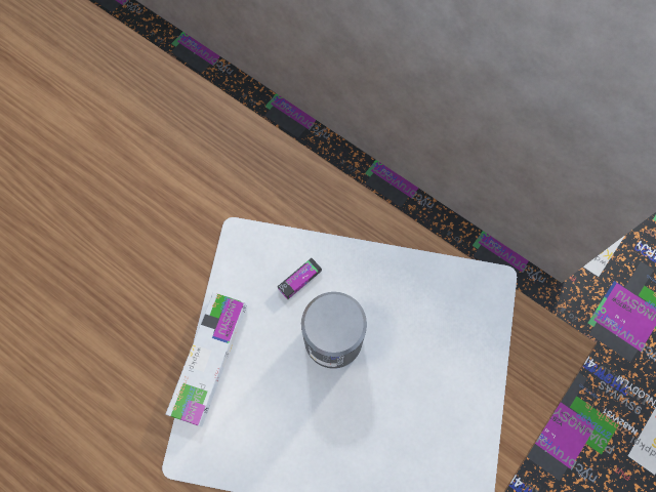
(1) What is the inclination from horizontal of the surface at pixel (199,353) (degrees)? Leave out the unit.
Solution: 0
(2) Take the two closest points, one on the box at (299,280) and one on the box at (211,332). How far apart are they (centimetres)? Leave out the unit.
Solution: 5
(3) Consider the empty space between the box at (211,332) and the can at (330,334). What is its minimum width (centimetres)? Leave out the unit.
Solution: 8
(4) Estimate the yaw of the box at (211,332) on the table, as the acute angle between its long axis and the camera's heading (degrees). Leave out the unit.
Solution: 18
